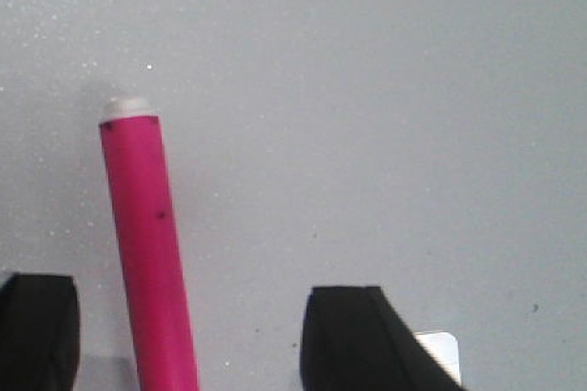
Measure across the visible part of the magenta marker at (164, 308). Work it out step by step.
Real size: about 1.5 cm
Edges: (129, 314), (186, 305)
Apparent size = sqrt((186 - 129)^2 + (314 - 305)^2) = 58 px
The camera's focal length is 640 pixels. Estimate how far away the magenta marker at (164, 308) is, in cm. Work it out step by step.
Depth = focal length * real size / apparent size = 640 * 1.5 / 58 = 16.6 cm
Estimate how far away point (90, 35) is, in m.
0.17
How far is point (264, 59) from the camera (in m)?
0.18
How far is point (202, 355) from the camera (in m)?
0.18
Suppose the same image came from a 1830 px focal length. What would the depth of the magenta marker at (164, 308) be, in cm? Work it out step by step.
Depth = focal length * real size / apparent size = 1830 * 1.5 / 58 = 47.3 cm
